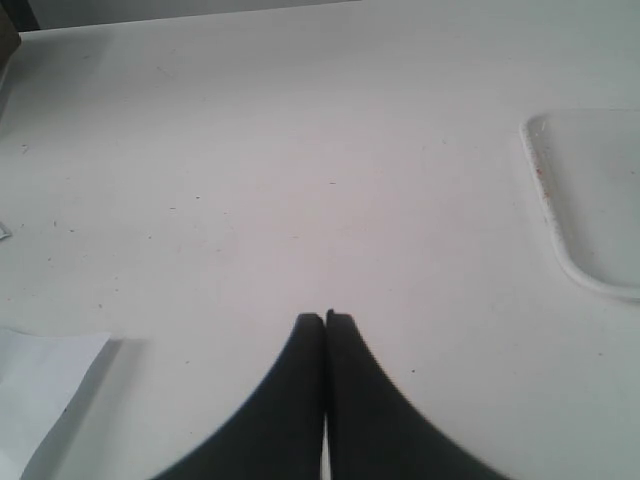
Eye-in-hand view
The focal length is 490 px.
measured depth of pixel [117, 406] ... 0.252 m
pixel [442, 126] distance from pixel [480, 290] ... 0.181 m
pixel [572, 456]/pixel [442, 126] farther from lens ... Pixel [442, 126]
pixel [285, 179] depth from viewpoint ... 0.383 m
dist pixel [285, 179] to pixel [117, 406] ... 0.197 m
